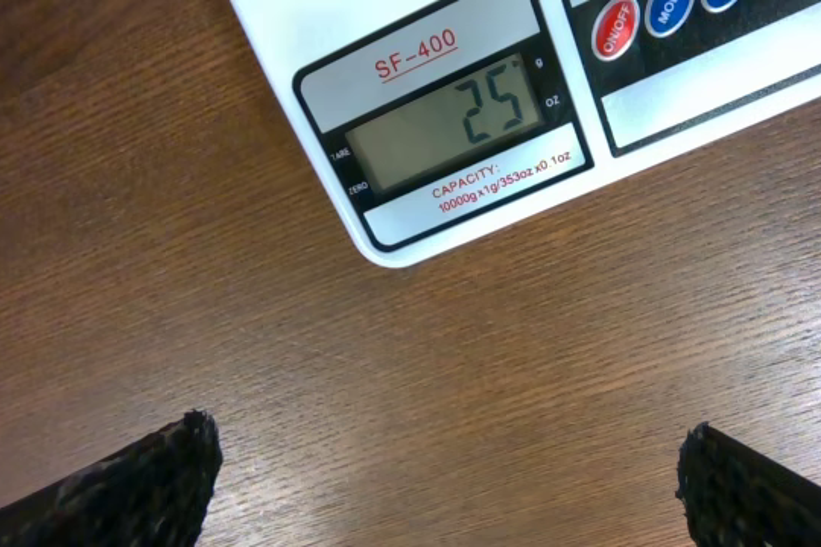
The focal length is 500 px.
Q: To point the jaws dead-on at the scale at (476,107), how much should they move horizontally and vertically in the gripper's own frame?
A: 0.6 cm right, 5.4 cm up.
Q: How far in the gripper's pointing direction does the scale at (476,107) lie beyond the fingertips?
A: 7.1 cm forward.
